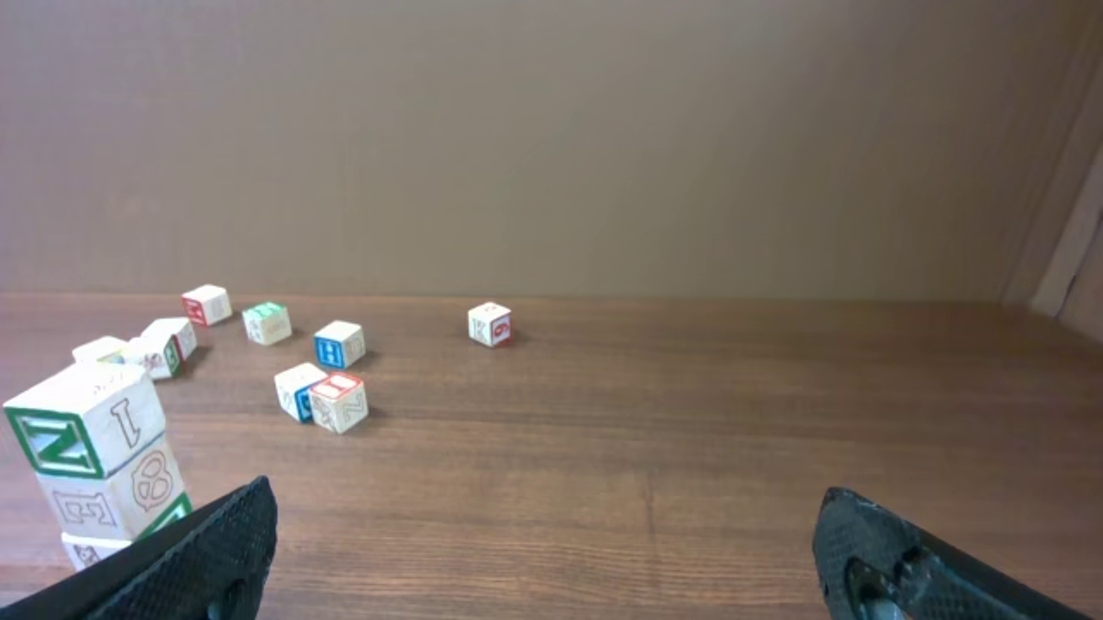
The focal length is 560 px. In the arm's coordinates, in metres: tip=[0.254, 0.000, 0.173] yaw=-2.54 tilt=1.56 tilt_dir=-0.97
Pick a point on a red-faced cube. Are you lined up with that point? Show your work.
Red-faced cube: pixel (488, 317)
Spot straight below the gripper: below the picture
Gap right in the picture ≈ -0.056 m
Gap up in the picture ≈ 0.400 m
Picture right, in the arm's axes = (cos(yaw), sin(yaw)) = (cos(-2.54), sin(-2.54)) = (-0.824, -0.566)
Picture up, in the arm's axes = (-sin(yaw), cos(yaw)) = (0.566, -0.824)
Move = gap right * picture right + gap up * picture up = -0.056 * (-0.824, -0.566) + 0.400 * (0.566, -0.824) = (0.273, -0.298) m
Goal = tip + move = (0.254, 0.000) + (0.273, -0.298) = (0.527, -0.298) m
Distance to move = sqrt(0.273^2 + (-0.298)^2) = 0.404 m
Lined up (within 0.02 m)? 0.404 >= 0.02, so no
